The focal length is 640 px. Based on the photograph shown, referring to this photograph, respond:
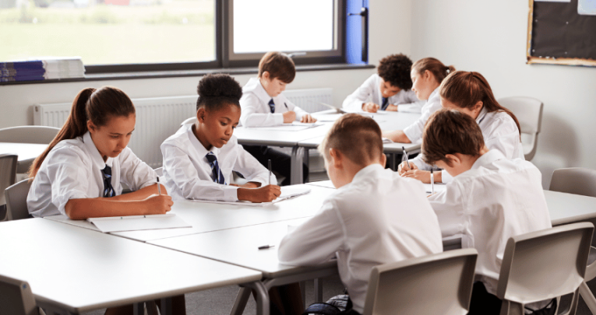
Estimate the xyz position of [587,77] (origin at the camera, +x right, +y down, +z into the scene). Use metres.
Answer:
(2.31, -0.64, 5.12)

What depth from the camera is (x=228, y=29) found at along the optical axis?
19.4ft

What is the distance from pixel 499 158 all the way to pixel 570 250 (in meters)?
0.36

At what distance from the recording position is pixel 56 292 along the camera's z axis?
1557 mm

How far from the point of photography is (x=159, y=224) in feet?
7.19

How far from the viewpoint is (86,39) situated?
17.4 feet

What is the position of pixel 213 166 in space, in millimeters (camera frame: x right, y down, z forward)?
(-373, 41, 2811)

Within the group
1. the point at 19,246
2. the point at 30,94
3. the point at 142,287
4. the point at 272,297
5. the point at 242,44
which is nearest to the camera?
the point at 142,287

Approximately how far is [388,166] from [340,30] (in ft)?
8.62

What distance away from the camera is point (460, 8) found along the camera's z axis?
6.18 metres

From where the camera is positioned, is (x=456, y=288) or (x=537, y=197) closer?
(x=456, y=288)

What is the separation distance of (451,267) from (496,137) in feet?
4.47

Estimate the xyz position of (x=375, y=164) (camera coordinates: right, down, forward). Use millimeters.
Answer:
(221, 20, 1838)

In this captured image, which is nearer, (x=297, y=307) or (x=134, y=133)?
(x=297, y=307)

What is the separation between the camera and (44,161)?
93.4 inches

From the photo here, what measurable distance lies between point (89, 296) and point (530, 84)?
4875 millimetres

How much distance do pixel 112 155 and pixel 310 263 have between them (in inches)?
39.8

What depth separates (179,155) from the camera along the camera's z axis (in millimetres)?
2709

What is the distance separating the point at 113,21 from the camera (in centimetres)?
539

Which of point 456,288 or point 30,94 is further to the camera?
point 30,94

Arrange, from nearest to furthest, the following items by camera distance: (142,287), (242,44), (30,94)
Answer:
(142,287), (30,94), (242,44)

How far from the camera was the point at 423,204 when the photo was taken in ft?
6.11

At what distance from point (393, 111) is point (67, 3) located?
277 cm
